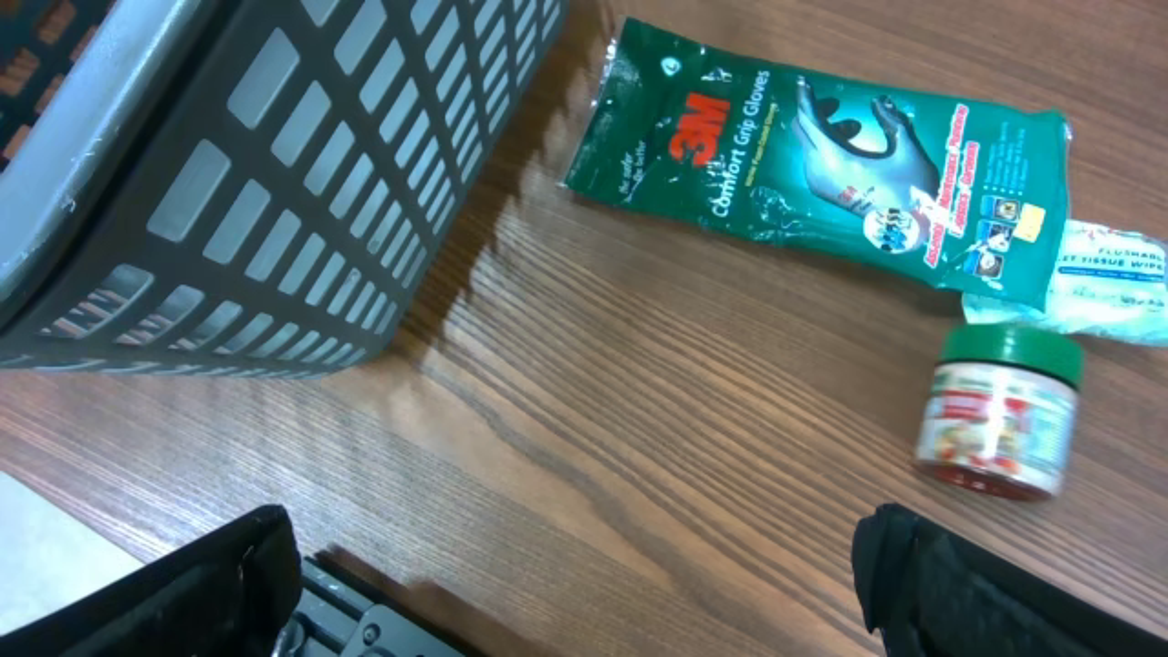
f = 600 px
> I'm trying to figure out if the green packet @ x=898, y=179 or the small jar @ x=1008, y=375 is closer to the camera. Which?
the small jar
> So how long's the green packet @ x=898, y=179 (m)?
0.294 m
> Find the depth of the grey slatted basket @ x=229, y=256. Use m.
0.181 m
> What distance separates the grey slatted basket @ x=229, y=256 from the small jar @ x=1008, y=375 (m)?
0.356 m
